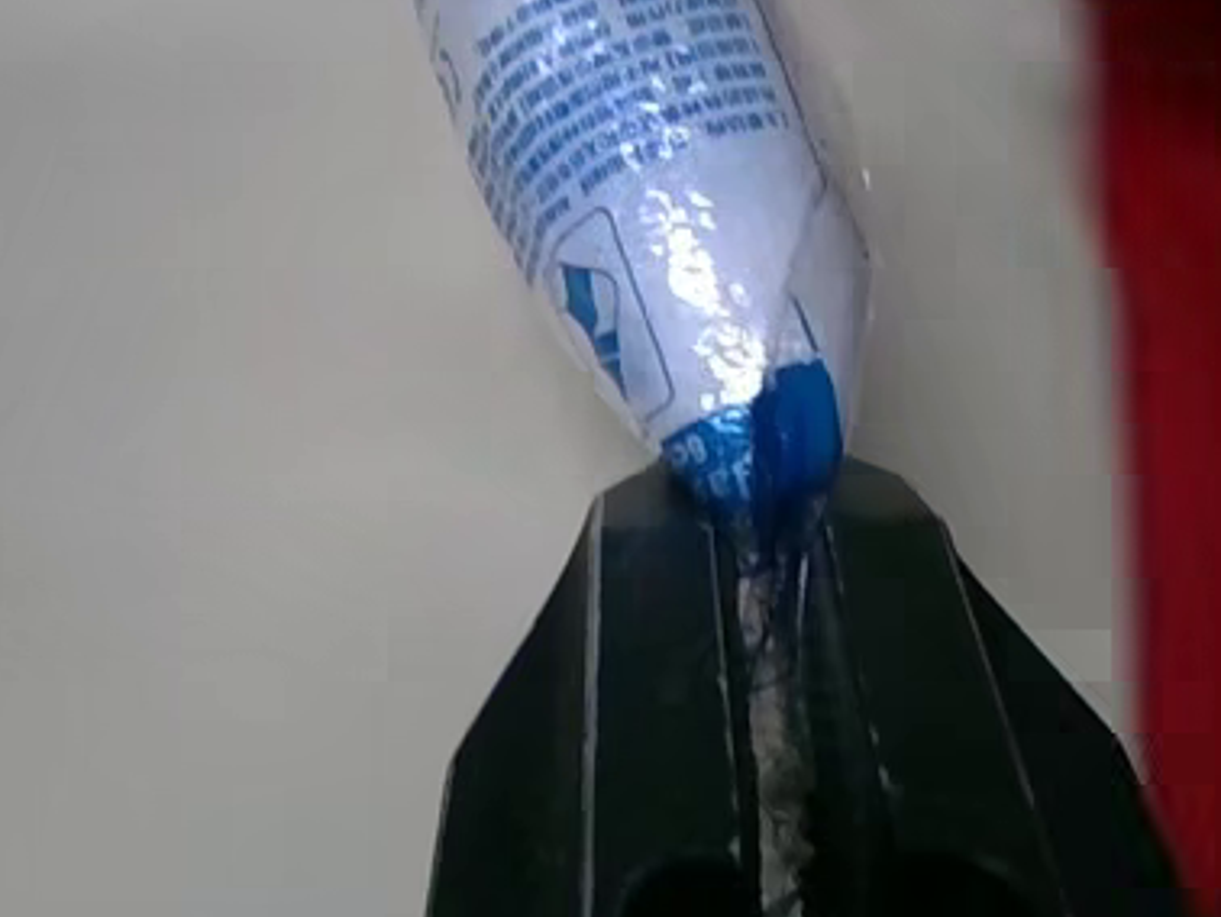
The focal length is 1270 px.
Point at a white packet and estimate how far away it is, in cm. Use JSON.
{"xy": [641, 130], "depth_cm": 9.9}
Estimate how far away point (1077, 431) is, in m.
0.171
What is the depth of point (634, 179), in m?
0.097
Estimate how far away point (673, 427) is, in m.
0.090
